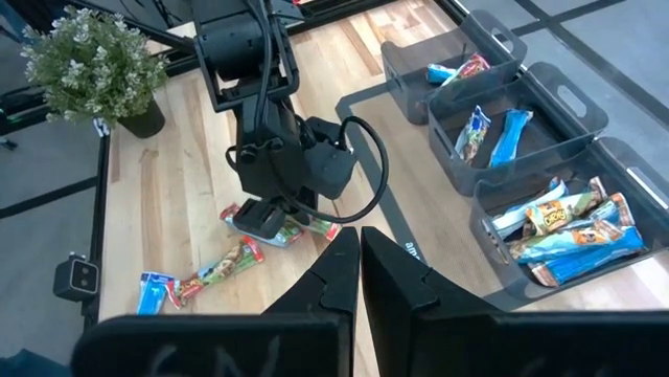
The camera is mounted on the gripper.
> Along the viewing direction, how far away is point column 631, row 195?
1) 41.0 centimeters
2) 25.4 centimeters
1
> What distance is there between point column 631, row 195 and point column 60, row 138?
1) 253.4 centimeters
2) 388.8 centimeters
1
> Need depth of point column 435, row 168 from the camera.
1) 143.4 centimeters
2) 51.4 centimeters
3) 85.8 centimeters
2
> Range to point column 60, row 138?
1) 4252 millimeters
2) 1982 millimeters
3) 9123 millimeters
2
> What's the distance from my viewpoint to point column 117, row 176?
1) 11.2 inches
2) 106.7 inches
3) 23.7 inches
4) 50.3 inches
3
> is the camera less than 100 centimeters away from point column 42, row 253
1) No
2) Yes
1
